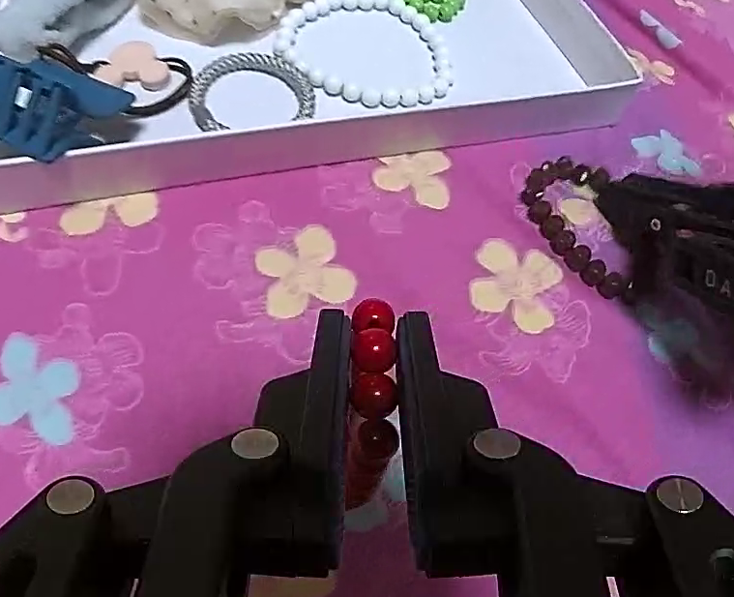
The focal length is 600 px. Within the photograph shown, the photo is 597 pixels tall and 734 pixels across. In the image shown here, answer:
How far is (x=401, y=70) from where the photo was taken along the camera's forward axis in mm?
283

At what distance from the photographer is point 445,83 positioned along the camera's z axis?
27.9cm

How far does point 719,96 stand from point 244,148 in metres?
0.298

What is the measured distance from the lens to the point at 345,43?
0.286 m

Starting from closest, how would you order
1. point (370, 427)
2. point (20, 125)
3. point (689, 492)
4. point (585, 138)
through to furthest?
point (689, 492) < point (370, 427) < point (20, 125) < point (585, 138)

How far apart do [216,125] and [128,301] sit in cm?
8.9

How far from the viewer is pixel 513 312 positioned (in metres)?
0.225

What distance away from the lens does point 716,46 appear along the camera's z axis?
13.99 inches

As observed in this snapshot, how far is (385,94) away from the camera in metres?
0.268

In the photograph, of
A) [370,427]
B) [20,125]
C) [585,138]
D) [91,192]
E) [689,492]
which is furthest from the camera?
[585,138]

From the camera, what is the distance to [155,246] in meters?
0.217

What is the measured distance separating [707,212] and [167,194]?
0.221 m

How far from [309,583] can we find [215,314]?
98 millimetres

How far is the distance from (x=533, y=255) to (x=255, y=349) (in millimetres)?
118

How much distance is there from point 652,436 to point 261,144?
0.613 ft

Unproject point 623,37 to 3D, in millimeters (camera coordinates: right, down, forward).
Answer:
(169, -164, 336)

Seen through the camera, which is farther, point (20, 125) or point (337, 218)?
point (337, 218)

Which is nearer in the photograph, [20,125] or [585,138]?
[20,125]

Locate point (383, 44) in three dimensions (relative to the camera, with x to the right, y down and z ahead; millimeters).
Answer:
(9, -132, 292)

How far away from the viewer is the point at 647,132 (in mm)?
291

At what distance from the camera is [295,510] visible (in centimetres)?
7.3

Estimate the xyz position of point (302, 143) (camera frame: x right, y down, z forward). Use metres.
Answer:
(-0.026, -0.060, 0.227)

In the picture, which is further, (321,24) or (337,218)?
(321,24)
